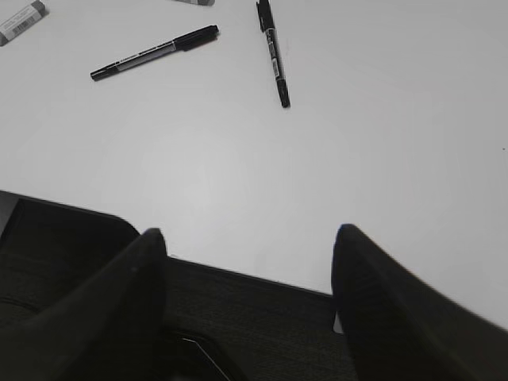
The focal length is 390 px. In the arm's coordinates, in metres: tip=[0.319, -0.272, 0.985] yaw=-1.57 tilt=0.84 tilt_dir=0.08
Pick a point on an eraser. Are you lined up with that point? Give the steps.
Eraser: at (22, 22)
Going straight down, the gripper lands at: (280, 332)
Offset right in the image ≈ -0.259 m
Offset up in the image ≈ 0.298 m
Image right, in the arm's axes = (cos(yaw), sin(yaw)) = (cos(-1.57), sin(-1.57)) = (0.001, -1.000)
Image up, in the arm's axes = (-sin(yaw), cos(yaw)) = (1.000, 0.001)
Move = offset right × image right + offset up × image up = -0.259 × (0.001, -1.000) + 0.298 × (1.000, 0.001) = (0.298, 0.259) m
New position = tip + move = (0.319, -0.272) + (0.298, 0.259) = (0.617, -0.013) m
Distance to move = √(0.298² + 0.259²) = 0.395 m
Lined up (within 0.02 m)? 0.395 ≥ 0.02, so no
